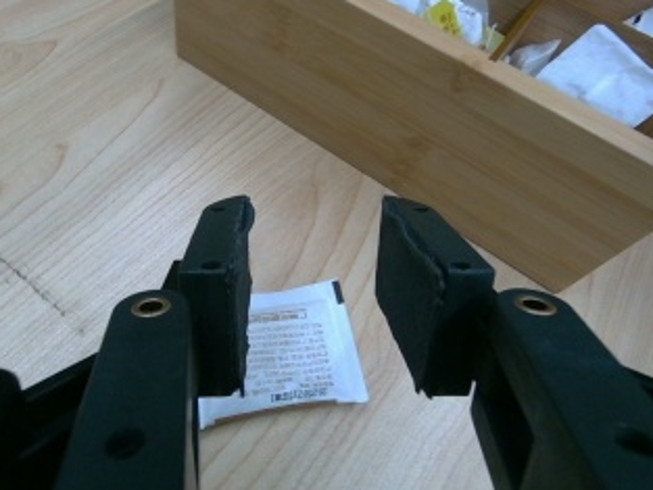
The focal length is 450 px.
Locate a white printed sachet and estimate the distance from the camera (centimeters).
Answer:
(291, 357), 16.3 centimeters

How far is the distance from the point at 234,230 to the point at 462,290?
4.5 centimetres

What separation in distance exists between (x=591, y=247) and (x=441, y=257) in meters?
0.13

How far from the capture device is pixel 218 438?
149mm

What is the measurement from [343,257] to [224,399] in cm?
7.8

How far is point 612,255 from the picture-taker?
0.18 metres

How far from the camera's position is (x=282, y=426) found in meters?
0.16

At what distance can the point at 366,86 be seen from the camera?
0.19m

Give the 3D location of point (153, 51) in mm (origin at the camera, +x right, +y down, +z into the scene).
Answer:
(-96, -107, 242)

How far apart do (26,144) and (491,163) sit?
0.662 ft

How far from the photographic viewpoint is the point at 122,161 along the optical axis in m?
0.20

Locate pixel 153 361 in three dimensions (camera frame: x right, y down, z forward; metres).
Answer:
(-0.024, 0.016, 0.061)

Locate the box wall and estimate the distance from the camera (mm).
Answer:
[426, 121], 189 mm

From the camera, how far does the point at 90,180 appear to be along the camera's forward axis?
19.0cm

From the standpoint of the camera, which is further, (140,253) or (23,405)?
(140,253)

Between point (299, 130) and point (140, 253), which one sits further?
point (299, 130)

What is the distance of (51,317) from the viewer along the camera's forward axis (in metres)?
0.16

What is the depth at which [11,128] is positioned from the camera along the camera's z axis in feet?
0.65

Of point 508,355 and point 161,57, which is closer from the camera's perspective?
point 508,355
